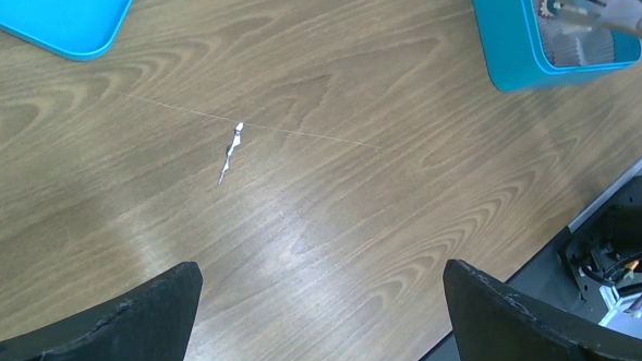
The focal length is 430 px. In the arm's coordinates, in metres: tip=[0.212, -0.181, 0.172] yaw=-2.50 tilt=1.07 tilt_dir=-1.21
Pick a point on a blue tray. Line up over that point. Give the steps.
Blue tray: pixel (63, 3)
Spot straight below the gripper: (218, 271)
Offset right in the picture ≈ -0.102 m
Offset up in the picture ≈ 0.165 m
Picture right, in the arm's axes = (cos(yaw), sin(yaw)) = (cos(-2.50), sin(-2.50)) = (-0.801, -0.598)
Picture up, in the arm's axes = (-sin(yaw), cos(yaw)) = (0.598, -0.801)
Move = offset right · picture right + offset up · picture up = -0.102 · (-0.801, -0.598) + 0.165 · (0.598, -0.801) = (0.180, -0.071) m
Goal = tip + move = (0.212, -0.181) + (0.180, -0.071) = (0.392, -0.252) m
Length of the move = √(0.180² + (-0.071)²) = 0.193 m
Lined up to begin with (within 0.02 m)? 0.193 ≥ 0.02, so no
